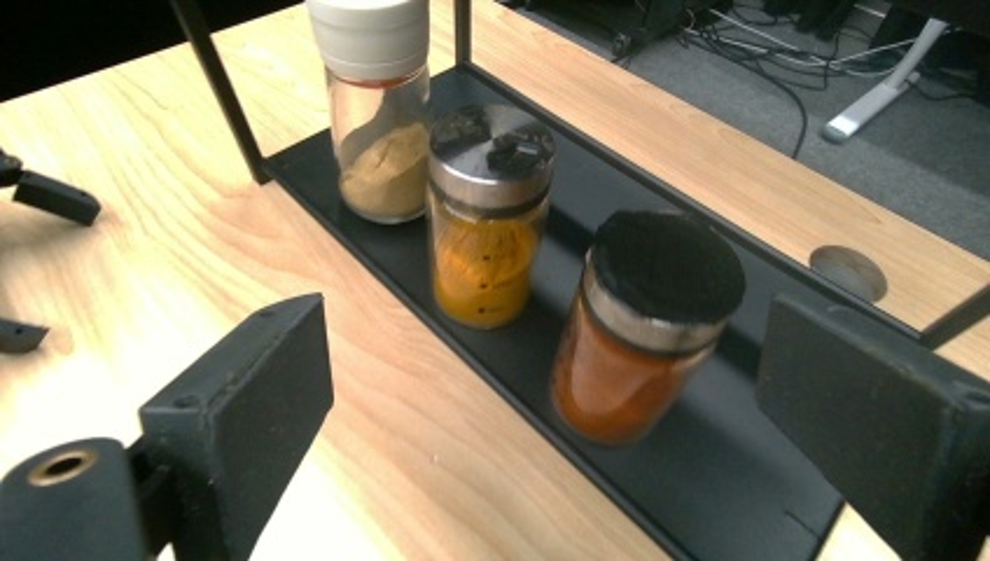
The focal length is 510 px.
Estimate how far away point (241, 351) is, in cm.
7.2
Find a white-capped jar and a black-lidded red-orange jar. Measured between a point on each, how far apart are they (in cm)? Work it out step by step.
White-capped jar: at (377, 106), depth ≈ 28.4 cm
Black-lidded red-orange jar: at (640, 340), depth ≈ 19.0 cm
Offset in the image plane ≈ 17.0 cm
Depth offset = 28.4 - 19.0 = 9.4 cm
Total distance = √(offset in the image plane² + depth offset²) = √(17.0² + 9.4²) = 19.4 cm
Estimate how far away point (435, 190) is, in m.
0.239
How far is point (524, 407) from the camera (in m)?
0.276
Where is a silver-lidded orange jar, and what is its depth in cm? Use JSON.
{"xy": [484, 223], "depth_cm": 23.7}
